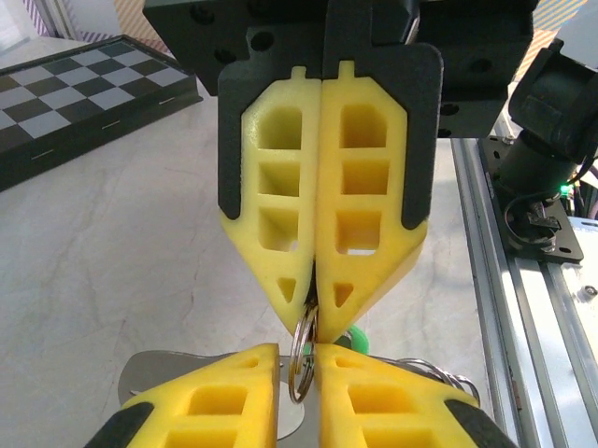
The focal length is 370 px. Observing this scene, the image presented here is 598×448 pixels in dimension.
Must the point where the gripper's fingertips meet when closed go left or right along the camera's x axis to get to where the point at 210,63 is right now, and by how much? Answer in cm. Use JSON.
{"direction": "left", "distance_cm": 2.6}

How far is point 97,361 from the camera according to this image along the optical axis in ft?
0.864

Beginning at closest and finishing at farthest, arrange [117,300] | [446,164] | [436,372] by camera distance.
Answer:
1. [436,372]
2. [117,300]
3. [446,164]

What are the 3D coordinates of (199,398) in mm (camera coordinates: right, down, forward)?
(-19, 34, 72)

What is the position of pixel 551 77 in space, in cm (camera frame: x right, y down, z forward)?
(22.1, -12.6, 31.0)

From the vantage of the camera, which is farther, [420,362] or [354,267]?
[420,362]

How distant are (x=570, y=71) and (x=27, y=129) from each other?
52.0cm

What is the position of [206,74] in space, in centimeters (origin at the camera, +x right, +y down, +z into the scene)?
(-2.8, -4.9, 11.8)

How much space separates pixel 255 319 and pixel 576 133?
308 mm

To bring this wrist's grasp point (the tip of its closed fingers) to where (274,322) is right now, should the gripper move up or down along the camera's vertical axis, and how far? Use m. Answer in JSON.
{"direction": "down", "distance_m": 0.042}

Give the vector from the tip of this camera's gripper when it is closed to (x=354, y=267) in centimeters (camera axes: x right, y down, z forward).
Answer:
(1.3, -2.6, -0.9)

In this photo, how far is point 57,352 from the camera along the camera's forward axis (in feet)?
0.874

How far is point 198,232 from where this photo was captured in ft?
1.154

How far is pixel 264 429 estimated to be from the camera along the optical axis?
6.5cm

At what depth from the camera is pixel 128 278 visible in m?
0.313

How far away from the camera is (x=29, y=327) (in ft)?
0.915

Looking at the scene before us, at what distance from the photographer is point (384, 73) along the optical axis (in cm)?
7.9

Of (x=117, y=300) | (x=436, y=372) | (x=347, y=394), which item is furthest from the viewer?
(x=117, y=300)

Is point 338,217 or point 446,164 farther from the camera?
point 446,164

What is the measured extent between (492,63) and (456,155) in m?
0.388

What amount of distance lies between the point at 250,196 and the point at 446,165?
16.07 inches

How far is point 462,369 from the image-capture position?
271mm

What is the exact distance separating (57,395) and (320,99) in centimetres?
27.5

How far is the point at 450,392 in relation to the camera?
0.066 metres

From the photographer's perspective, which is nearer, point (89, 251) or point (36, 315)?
point (36, 315)

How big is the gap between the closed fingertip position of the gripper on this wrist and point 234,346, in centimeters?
19.7

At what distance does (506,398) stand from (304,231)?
26.1cm
